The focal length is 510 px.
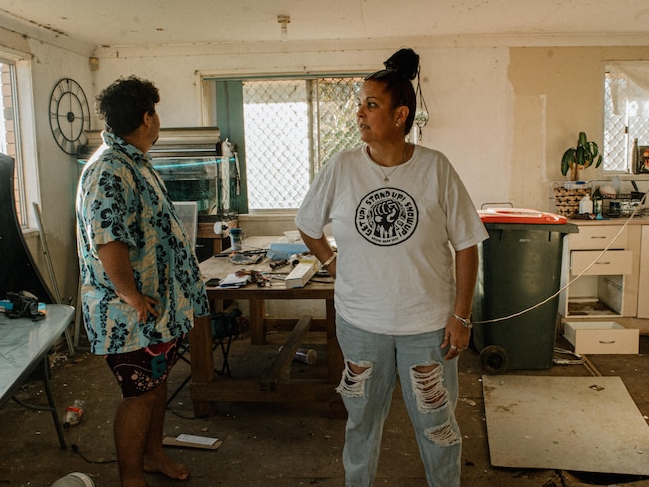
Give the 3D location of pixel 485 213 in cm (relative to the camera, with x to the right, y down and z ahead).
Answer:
(114, -21, 349)

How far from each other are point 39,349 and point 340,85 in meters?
3.66

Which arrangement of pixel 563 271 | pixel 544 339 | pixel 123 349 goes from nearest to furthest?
pixel 123 349 < pixel 544 339 < pixel 563 271

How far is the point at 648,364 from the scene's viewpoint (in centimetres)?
351

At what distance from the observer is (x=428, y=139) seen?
4.70 m

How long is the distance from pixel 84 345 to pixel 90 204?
3.01 meters

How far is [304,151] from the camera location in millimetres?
4931

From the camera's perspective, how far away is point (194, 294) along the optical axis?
7.23ft

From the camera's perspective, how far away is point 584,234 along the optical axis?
4032 mm

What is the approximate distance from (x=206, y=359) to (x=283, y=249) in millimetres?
852

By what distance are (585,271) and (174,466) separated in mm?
3147

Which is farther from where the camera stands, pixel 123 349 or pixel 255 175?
pixel 255 175

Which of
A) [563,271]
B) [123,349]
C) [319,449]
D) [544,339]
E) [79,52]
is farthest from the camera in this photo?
[79,52]

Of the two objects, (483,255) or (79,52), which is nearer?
(483,255)

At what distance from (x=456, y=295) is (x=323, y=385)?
1.39 metres

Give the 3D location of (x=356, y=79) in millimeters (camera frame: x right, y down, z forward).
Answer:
(312, -1576, 4799)

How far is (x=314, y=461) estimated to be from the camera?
252 centimetres

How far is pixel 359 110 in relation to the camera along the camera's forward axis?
1692mm

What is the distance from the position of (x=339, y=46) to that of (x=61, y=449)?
12.6 feet

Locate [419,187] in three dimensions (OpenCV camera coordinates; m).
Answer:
(0.32, -0.19, 1.66)

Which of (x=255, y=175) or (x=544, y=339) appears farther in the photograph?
(x=255, y=175)

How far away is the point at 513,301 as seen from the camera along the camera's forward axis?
3.40 metres

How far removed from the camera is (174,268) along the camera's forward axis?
2.08m
